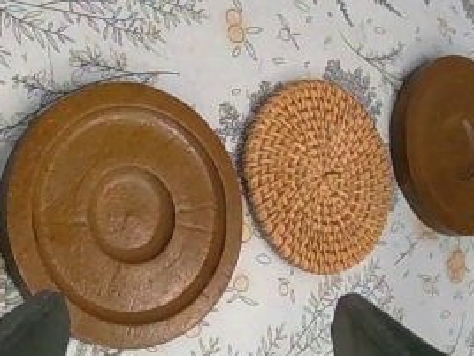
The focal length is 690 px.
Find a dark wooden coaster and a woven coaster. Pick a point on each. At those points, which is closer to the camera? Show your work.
Dark wooden coaster: pixel (117, 193), depth ≈ 28.4 cm
Woven coaster: pixel (319, 167), depth ≈ 35.0 cm
Depths: 28.4 < 35.0
Answer: dark wooden coaster
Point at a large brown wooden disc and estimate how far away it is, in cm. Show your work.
Pixel: (451, 130)
Edge pixels: (453, 57), (453, 234)
Size in the image = 234 - 57 = 177 px
Real size ≈ 10.6 cm
Distance from the camera = focal length · real size / size in the image = 690 · 10.6 / 177 = 41.3 cm
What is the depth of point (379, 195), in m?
0.372
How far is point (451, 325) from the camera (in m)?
0.414
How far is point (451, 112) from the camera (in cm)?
41.2
